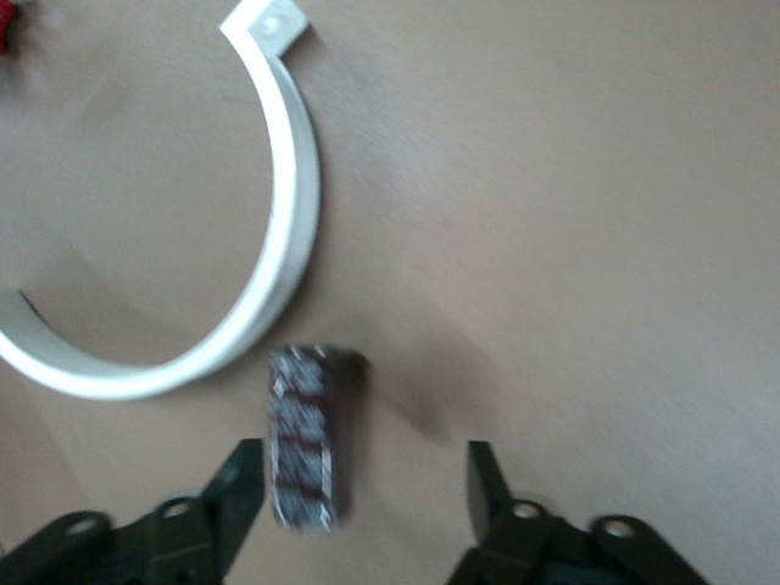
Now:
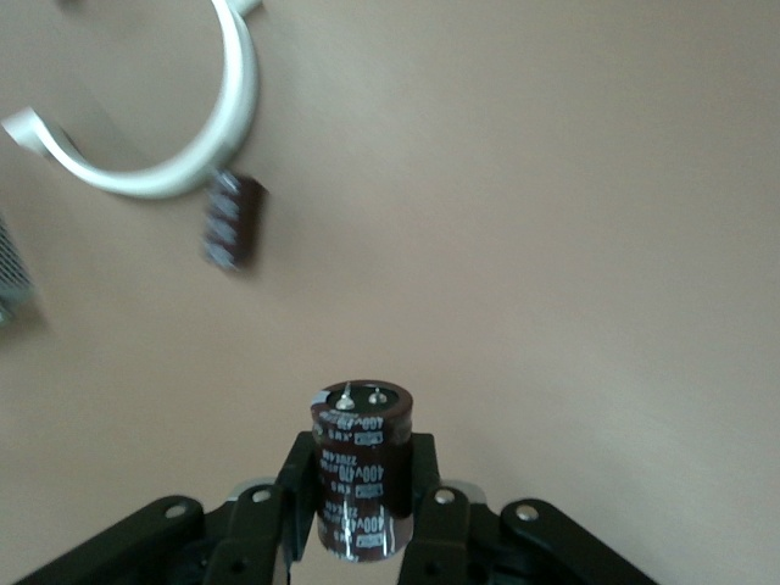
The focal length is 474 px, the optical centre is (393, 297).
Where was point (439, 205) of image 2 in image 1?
[701, 351]
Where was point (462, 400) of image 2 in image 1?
out of view
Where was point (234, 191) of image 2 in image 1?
[313, 388]
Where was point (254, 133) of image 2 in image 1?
[325, 256]
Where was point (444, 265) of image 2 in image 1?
[726, 465]
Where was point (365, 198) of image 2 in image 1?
[548, 351]
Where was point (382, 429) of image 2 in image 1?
out of view
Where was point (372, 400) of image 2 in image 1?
out of view
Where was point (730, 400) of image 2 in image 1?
out of view
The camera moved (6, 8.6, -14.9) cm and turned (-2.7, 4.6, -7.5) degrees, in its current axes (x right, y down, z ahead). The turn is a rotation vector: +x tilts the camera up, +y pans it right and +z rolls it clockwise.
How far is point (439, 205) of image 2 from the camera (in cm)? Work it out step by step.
Same point in image 1: (701, 351)
Lens distortion: small
Without the rotation = (701, 351) rotated by (2.7, -4.6, 7.5) degrees = (640, 362)
Shift in x = 640 − 439 = 201 px
Pixels from centre = 640 − 393 = 247 px
Depth = (focal length × move right − pixels from centre × move ahead) / shift = (474 × 6 − 247 × (-14.9)) / 201 = (2844 − (-3680.3)) / 201 = 6524.3 / 201 = 32.5 cm
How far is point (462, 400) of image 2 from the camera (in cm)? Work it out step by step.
Same point in image 1: out of view, so can't triangulate
Depth by eye ≈ 32.9 cm
